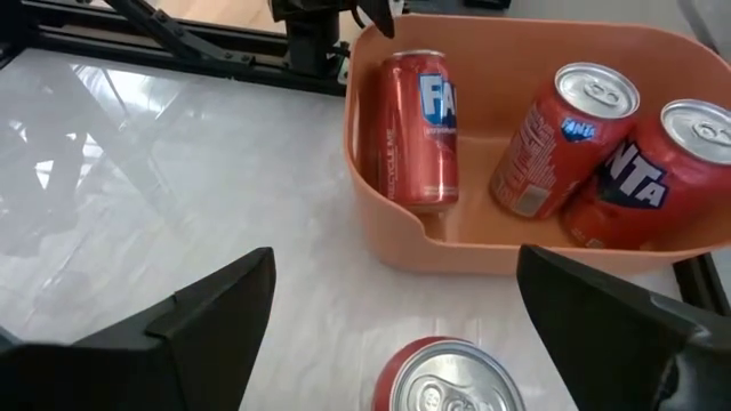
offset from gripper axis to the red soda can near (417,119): 28 mm to the right, then 18 mm up
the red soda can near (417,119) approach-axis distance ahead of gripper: 184 mm
